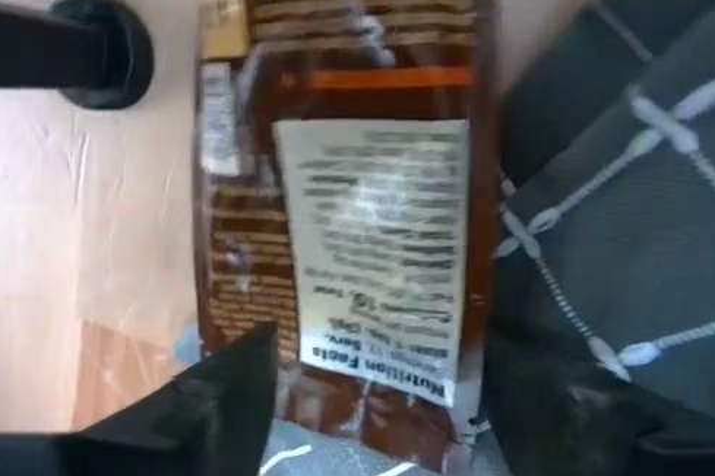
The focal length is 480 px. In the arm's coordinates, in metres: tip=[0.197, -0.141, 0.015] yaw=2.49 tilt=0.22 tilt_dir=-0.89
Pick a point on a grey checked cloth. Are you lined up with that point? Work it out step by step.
Grey checked cloth: pixel (676, 208)
Where the gripper would land: (371, 337)
Offset right in the picture ≈ 0.050 m
Offset up in the picture ≈ 0.035 m
Picture right, in the arm's axes = (cos(yaw), sin(yaw)) = (cos(2.49), sin(2.49)) = (-0.795, 0.606)
Picture up, in the arm's axes = (-sin(yaw), cos(yaw)) = (-0.606, -0.795)
Move = offset right · picture right + offset up · picture up = 0.050 · (-0.795, 0.606) + 0.035 · (-0.606, -0.795) = (-0.061, 0.002) m
Goal = tip + move = (0.197, -0.141) + (-0.061, 0.002) = (0.136, -0.139) m
Distance to move = √((-0.061)² + 0.002²) = 0.061 m
Lined up (within 0.02 m)? 0.061 ≥ 0.02, so no
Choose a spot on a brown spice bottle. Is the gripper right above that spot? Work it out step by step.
Brown spice bottle: pixel (347, 238)
Where the gripper would land: (371, 337)
Offset right in the picture ≈ -0.003 m
Offset up in the picture ≈ 0.027 m
Picture right, in the arm's axes = (cos(yaw), sin(yaw)) = (cos(2.49), sin(2.49)) = (-0.795, 0.606)
Picture up, in the arm's axes = (-sin(yaw), cos(yaw)) = (-0.606, -0.795)
Move = offset right · picture right + offset up · picture up = -0.003 · (-0.795, 0.606) + 0.027 · (-0.606, -0.795) = (-0.014, -0.023) m
Goal = tip + move = (0.197, -0.141) + (-0.014, -0.023) = (0.183, -0.164) m
Distance to move = √((-0.014)² + (-0.023)²) = 0.027 m
Lined up (within 0.02 m)? 0.027 ≥ 0.02, so no
